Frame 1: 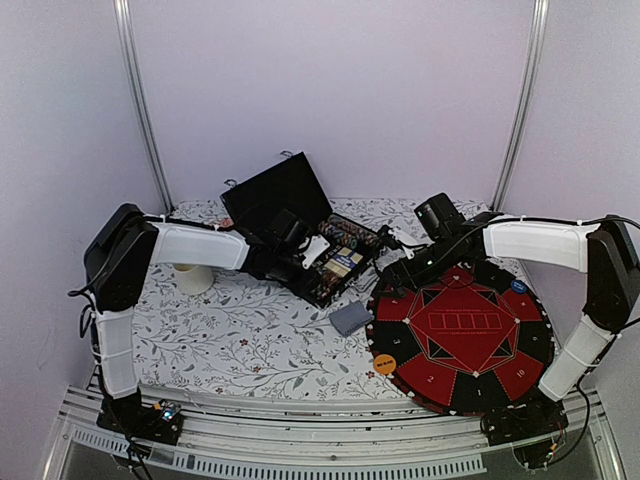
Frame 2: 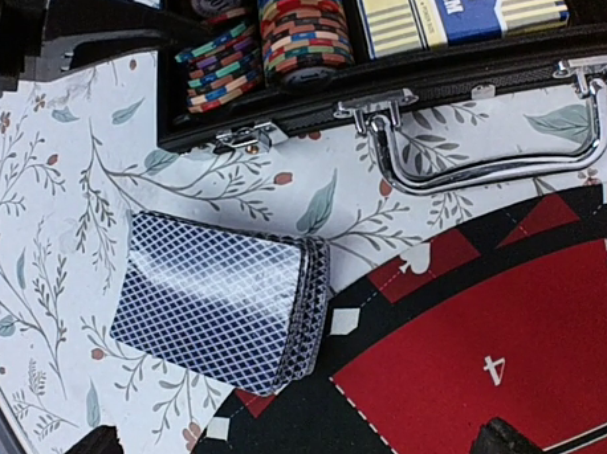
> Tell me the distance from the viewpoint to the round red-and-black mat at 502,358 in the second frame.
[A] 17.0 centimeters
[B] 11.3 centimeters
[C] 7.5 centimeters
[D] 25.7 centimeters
A
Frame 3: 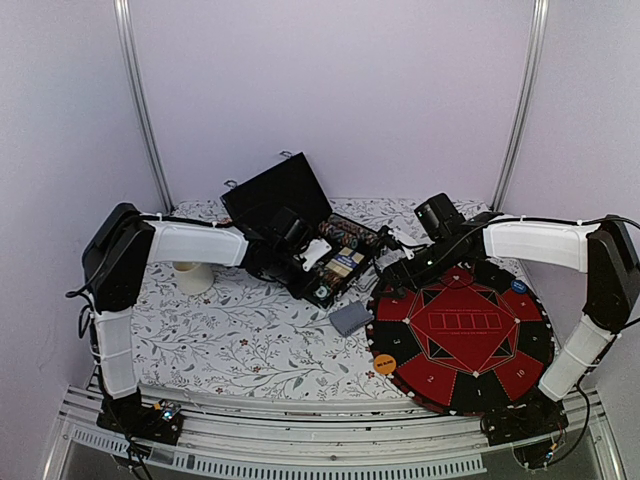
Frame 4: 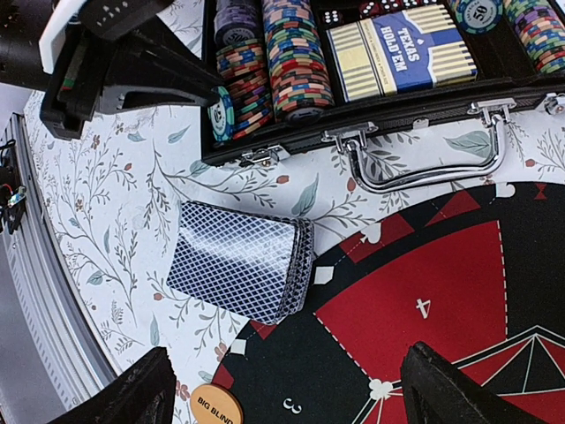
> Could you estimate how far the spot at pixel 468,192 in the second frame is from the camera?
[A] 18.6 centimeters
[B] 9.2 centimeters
A
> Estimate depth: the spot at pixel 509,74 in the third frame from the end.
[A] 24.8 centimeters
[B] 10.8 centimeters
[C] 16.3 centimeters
C
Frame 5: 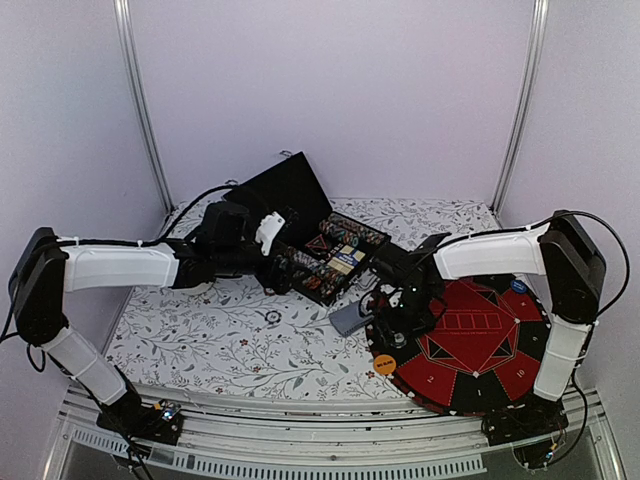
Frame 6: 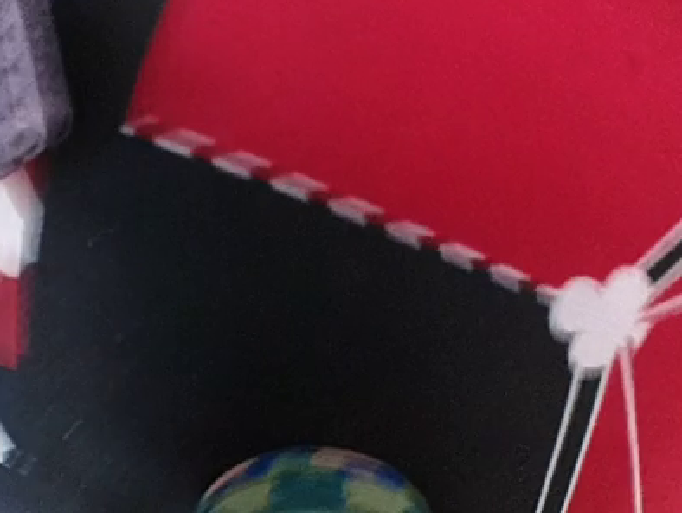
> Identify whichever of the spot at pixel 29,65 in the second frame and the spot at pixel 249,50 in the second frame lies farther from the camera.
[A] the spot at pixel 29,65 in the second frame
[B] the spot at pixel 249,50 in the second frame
B
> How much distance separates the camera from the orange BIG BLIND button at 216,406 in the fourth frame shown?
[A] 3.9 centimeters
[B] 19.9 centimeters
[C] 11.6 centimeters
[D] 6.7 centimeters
B
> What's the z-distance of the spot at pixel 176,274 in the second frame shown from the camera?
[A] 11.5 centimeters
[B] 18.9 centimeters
B
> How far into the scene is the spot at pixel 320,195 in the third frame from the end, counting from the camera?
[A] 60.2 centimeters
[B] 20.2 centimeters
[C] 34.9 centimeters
B
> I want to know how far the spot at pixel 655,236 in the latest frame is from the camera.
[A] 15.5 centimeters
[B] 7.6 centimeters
B
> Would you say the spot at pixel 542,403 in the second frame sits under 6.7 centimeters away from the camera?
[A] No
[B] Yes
A
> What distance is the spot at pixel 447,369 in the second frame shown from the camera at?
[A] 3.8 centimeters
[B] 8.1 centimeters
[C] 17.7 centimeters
C
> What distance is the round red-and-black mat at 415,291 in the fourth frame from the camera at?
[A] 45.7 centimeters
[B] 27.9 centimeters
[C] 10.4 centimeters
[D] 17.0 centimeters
D
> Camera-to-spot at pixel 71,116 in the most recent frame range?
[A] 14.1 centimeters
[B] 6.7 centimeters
B
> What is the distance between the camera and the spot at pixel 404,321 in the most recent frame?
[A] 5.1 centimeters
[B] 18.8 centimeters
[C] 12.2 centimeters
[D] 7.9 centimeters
D
